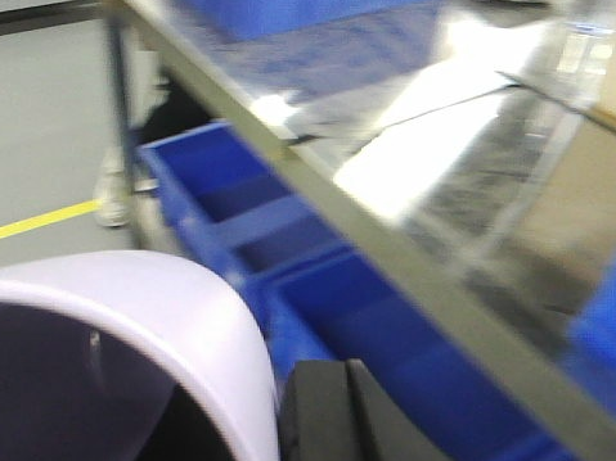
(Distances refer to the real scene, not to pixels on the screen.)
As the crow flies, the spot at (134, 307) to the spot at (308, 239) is 49.9 inches.
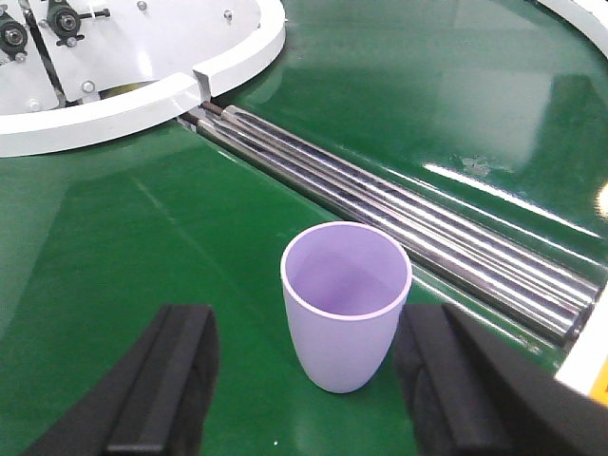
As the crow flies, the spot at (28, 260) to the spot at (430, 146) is 16.9 inches.
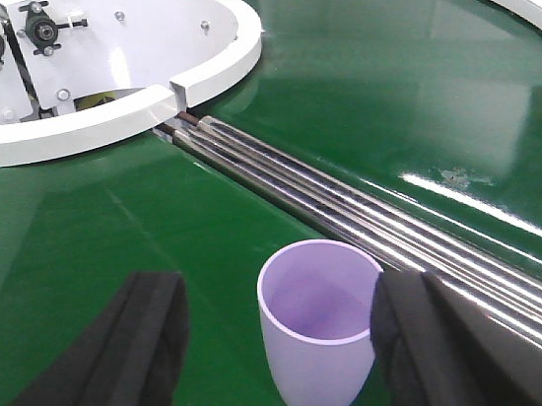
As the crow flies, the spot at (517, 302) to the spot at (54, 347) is 14.4 inches.
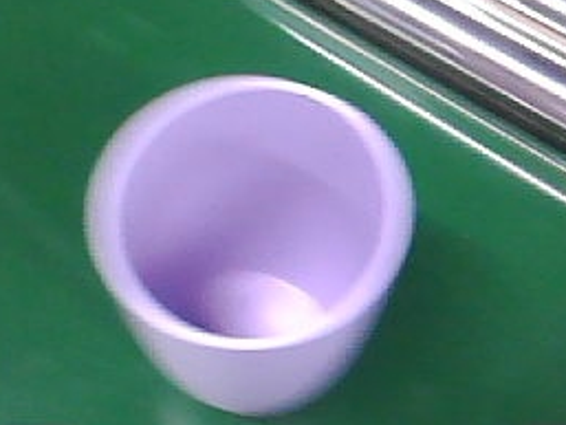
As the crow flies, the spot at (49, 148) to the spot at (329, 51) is 4.3 inches.
